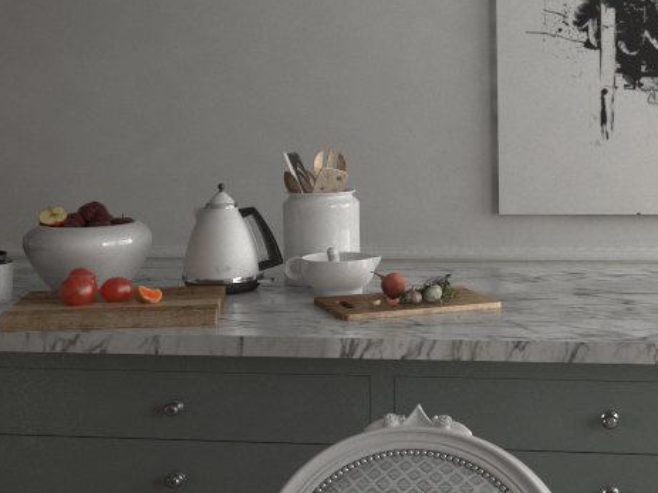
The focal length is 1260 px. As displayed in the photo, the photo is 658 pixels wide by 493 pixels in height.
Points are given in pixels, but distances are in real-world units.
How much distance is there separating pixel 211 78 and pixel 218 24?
0.61ft

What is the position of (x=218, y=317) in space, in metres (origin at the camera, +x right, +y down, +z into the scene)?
(-0.21, 0.13, 2.45)

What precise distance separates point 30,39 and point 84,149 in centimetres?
43

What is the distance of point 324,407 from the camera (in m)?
2.38

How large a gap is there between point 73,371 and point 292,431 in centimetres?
44

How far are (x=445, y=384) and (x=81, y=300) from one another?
719 mm

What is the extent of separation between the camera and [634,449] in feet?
7.39

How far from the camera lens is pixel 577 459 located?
2.28 m

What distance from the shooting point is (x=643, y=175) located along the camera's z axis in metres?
3.96

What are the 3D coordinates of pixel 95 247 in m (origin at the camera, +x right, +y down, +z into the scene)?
(-0.48, 0.00, 2.69)

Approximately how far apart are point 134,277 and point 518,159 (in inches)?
59.2

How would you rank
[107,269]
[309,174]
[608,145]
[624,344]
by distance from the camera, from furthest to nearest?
[608,145] > [309,174] > [107,269] > [624,344]

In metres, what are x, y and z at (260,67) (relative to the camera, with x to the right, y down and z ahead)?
(-0.23, -0.60, 4.25)

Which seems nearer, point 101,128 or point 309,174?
point 309,174

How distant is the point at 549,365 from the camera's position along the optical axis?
2.27 m

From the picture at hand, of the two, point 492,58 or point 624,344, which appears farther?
point 492,58

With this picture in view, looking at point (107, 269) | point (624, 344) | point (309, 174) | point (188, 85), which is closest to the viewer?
point (624, 344)

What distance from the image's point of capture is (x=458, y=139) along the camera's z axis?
4.12m

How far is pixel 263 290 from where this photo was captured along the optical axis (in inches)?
110

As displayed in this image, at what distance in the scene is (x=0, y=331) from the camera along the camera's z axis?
240 cm

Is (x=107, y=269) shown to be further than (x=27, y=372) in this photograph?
Yes

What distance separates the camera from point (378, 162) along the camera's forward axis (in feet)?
13.8

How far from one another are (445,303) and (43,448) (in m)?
0.83
